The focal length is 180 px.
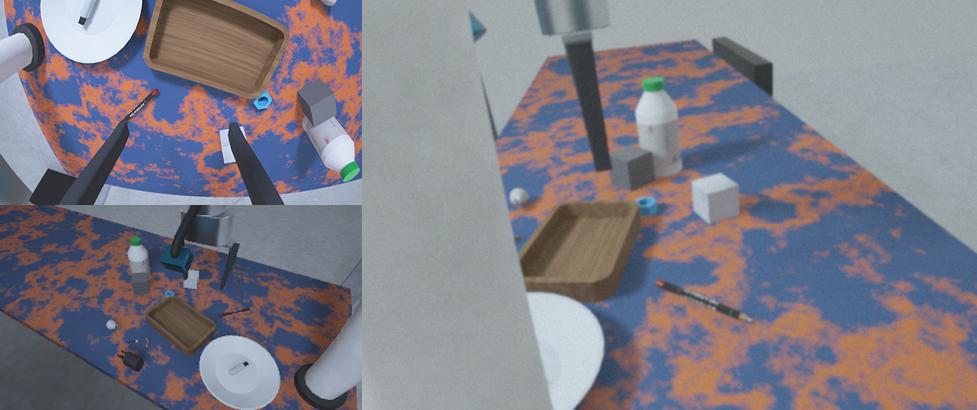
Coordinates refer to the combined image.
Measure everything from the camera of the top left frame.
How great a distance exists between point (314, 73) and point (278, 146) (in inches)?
6.13

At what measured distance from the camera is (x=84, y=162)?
39.5cm

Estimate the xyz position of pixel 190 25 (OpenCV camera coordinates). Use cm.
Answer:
(1.1, -9.5, 20.7)

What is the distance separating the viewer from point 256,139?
29.9 centimetres

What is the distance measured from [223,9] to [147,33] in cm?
10.1

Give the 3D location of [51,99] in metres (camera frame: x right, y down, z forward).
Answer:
(-0.262, -0.007, 0.295)

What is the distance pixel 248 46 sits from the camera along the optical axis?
8.38 inches

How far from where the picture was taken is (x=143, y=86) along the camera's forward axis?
0.863 feet

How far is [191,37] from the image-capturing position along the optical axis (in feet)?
0.705

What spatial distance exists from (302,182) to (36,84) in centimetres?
67.6

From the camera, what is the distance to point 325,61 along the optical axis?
0.680 ft

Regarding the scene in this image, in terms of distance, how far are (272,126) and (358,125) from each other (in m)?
0.248

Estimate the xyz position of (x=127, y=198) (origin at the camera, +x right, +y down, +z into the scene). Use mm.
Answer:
(-838, 1479, 2407)

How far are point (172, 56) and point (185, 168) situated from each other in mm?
235

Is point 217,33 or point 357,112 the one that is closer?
point 217,33

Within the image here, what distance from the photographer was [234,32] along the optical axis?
0.675 feet

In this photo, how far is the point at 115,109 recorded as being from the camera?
0.292 meters

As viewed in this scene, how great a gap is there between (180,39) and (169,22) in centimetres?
2.6

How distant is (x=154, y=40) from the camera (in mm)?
215
